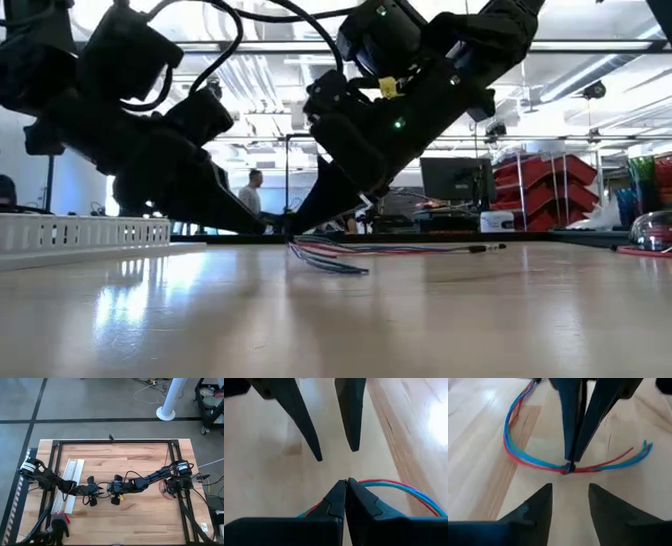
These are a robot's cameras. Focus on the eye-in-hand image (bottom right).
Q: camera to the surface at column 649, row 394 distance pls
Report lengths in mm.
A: That's 250mm.
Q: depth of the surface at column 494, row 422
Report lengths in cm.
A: 21.0cm, roughly.
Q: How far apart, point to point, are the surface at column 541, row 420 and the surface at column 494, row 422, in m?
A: I'd say 0.066m.
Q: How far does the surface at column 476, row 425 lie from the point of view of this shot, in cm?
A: Roughly 20.7cm from the viewpoint.
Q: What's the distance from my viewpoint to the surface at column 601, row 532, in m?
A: Somewhere near 0.081m.
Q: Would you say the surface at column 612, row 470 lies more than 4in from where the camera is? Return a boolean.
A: True
